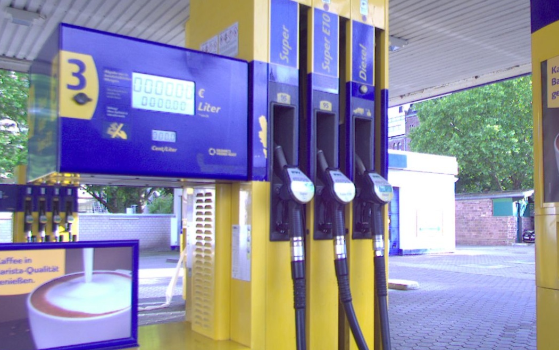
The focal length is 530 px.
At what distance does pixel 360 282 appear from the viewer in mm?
10613

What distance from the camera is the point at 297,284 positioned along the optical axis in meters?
11.9

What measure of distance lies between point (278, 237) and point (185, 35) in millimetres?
19611

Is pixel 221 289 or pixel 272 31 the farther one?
pixel 221 289

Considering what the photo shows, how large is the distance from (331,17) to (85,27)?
662mm

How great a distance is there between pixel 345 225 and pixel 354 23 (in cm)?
940

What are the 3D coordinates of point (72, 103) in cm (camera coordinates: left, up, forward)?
(51, 17, 142)

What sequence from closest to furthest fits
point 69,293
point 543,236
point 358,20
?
point 358,20
point 543,236
point 69,293

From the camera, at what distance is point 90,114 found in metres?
1.44

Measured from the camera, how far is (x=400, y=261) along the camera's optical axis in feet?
64.7

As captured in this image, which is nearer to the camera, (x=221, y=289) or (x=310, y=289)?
(x=221, y=289)

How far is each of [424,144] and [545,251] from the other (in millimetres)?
37149

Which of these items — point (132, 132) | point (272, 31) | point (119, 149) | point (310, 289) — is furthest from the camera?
point (310, 289)

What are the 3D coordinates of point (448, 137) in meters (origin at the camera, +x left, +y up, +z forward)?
(-12.48, 2.69, 38.01)

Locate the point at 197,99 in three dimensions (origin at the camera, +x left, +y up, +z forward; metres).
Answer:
(0.20, 0.18, 1.38)

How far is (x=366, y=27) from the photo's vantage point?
1662 millimetres

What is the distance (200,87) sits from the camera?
144cm

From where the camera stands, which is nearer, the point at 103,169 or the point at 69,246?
the point at 103,169

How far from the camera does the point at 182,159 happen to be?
156 centimetres

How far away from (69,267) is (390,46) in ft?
24.7

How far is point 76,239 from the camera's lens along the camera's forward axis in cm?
799

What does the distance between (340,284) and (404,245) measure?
13.3 m

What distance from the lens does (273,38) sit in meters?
2.07
